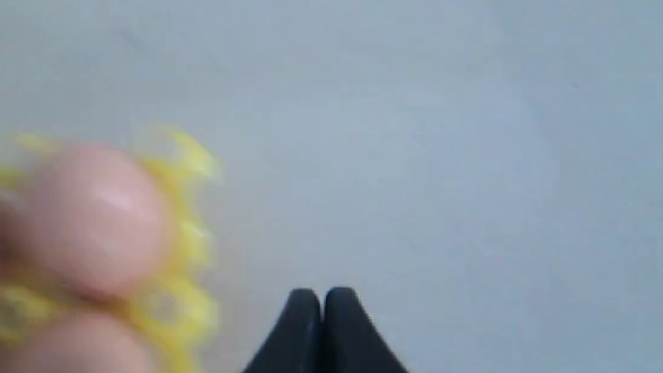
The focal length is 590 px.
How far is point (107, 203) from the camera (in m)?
0.168
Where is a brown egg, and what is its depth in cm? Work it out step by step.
Position in the image: (96, 215)
Edges: (34, 174), (159, 265)
Apparent size = √((159 − 34)² + (265 − 174)²) = 155 px
True size ≈ 4.4 cm
Depth = focal length × true size / apparent size = 590 × 4.4 / 155 = 16.7 cm
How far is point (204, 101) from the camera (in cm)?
22.8
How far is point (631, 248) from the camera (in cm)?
19.7
